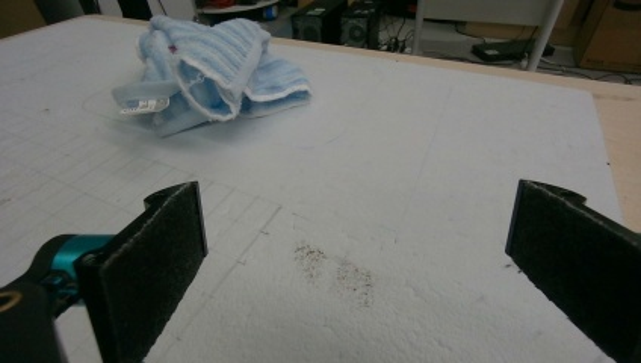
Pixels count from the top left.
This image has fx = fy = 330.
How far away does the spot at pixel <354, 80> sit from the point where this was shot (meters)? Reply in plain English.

The distance between the lens and the spot at pixel <354, 80> is 0.355 meters.

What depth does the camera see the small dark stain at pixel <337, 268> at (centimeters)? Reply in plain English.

The distance from the camera to the small dark stain at pixel <337, 268> is 18.0 centimeters.

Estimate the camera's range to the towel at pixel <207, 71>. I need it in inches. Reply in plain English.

Measured from the camera, the towel at pixel <207, 71> is 9.4 inches away.

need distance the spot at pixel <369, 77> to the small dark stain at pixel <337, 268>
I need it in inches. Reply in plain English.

Measured in 3D, the distance from the spot at pixel <369, 77> to the small dark stain at pixel <337, 268> is 9.6 inches.

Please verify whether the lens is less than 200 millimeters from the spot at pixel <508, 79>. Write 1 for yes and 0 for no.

0

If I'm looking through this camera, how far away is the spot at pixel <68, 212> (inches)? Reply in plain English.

The spot at pixel <68, 212> appears at a camera distance of 8.7 inches.

